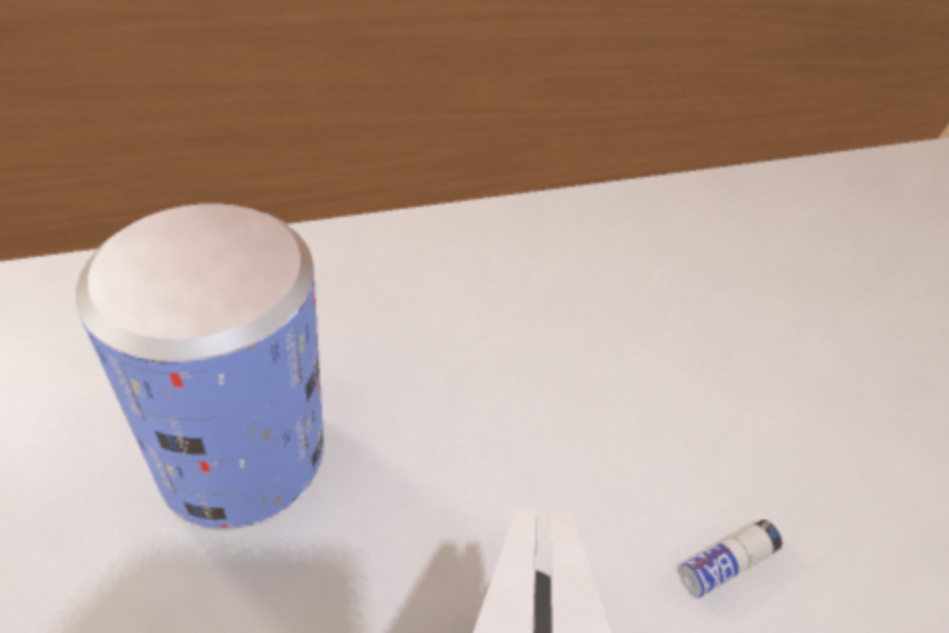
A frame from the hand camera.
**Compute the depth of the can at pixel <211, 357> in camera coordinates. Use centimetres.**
17.3 centimetres

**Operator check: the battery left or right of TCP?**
Right

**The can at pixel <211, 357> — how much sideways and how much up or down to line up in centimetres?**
9.4 centimetres to the left and 3.5 centimetres up

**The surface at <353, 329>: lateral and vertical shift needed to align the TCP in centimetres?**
10.4 centimetres to the left and 0.2 centimetres up

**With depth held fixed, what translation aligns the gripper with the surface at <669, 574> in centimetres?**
5.6 centimetres to the right and 9.0 centimetres down

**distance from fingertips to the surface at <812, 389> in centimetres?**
27.5 centimetres

